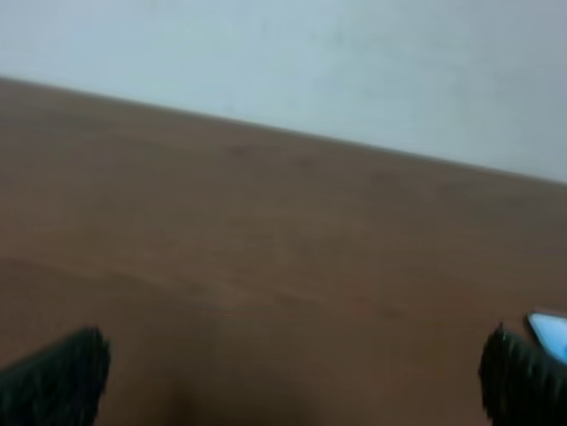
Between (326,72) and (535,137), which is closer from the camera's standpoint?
(326,72)

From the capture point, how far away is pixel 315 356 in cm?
27.0

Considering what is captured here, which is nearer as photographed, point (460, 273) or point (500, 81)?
point (460, 273)

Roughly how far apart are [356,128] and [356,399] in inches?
16.95

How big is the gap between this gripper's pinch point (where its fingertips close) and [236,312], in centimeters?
20.3

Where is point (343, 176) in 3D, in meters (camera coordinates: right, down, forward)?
(0.078, -0.047, 0.497)

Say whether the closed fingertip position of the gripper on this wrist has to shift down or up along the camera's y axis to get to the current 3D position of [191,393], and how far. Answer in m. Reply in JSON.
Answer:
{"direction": "down", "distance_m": 0.076}

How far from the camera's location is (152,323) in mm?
270

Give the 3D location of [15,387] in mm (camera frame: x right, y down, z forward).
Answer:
(-46, 30, 67)

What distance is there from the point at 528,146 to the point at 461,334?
0.434 metres

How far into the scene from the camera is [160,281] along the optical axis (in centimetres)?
30.2

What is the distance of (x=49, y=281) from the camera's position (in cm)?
28.4

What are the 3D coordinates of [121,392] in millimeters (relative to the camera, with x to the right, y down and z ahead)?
(-95, 105, 228)

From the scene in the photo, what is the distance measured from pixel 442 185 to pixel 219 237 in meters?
0.339

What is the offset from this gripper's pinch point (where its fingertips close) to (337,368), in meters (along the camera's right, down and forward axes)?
(0.035, 0.074, 0.170)

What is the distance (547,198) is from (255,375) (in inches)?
21.37

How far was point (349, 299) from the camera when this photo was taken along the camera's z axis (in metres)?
0.321

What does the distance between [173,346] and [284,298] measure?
0.092 metres

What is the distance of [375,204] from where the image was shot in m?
0.455

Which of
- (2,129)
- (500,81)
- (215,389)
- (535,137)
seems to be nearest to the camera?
(215,389)

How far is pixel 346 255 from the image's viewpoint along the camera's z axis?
0.369 meters

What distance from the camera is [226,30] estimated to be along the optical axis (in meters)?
0.516

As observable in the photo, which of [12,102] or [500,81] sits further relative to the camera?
[500,81]

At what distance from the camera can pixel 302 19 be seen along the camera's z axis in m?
0.505

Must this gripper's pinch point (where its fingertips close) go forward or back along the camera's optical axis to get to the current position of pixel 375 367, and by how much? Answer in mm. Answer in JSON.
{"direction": "forward", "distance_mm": 176}

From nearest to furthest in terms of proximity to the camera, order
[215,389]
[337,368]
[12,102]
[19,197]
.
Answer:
1. [215,389]
2. [337,368]
3. [19,197]
4. [12,102]

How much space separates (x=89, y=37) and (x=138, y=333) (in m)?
0.450
